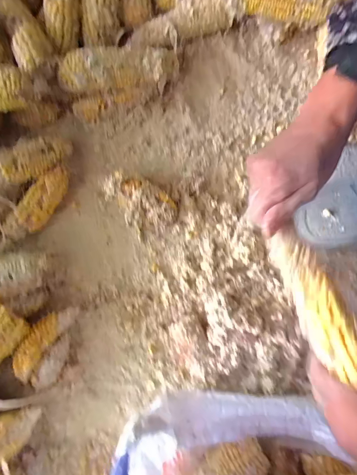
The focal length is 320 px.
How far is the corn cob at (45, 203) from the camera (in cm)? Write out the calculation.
Edge pixels: (66, 166), (22, 227)
True size ≈ 10.8 cm
Size in pixels = √((66 - 22)² + (227 - 166)²) = 75 px
Depth = focal length · true size / size in pixels = 320 · 10.8 / 75 = 46.1 cm
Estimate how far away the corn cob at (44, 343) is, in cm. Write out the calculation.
Edge pixels: (66, 308), (23, 383)
True size ≈ 11.3 cm
Size in pixels = √((66 - 23)² + (383 - 308)²) = 86 px
Depth = focal length · true size / size in pixels = 320 · 11.3 / 86 = 42.0 cm
